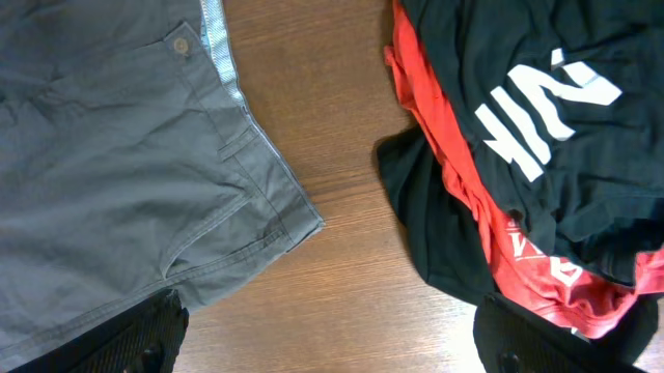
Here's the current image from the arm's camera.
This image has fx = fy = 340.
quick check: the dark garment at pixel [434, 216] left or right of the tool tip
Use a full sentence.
In the photo, the dark garment at pixel [434, 216] is found to the right of the gripper.
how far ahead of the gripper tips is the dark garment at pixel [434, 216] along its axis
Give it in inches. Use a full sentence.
The fingertips would draw level with the dark garment at pixel [434, 216] after a forward move of 8.5 in.
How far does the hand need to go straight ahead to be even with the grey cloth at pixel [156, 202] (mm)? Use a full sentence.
The approach depth from the fingertips to the grey cloth at pixel [156, 202] is about 247 mm.
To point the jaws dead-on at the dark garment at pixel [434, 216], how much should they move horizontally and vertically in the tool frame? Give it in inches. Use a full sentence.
The sideways and vertical offset from the gripper's axis to the dark garment at pixel [434, 216] is 4.0 in right and 3.6 in down.
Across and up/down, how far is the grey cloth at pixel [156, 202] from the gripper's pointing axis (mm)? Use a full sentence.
The in-plane displacement from the gripper axis to the grey cloth at pixel [156, 202] amounts to 187 mm left and 95 mm down.
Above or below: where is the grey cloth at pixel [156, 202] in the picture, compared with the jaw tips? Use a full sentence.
In the picture, the grey cloth at pixel [156, 202] is above the jaw tips.
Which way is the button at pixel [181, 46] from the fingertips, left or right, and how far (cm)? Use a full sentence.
To line the gripper up with the button at pixel [181, 46], it needs to move 15.8 cm left.
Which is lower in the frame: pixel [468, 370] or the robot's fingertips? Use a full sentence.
Pixel [468, 370] is lower in the frame.
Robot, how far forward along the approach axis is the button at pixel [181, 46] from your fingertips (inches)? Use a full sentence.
Depth-wise, along the approach, the button at pixel [181, 46] lies in front of the fingers by 12.2 in.
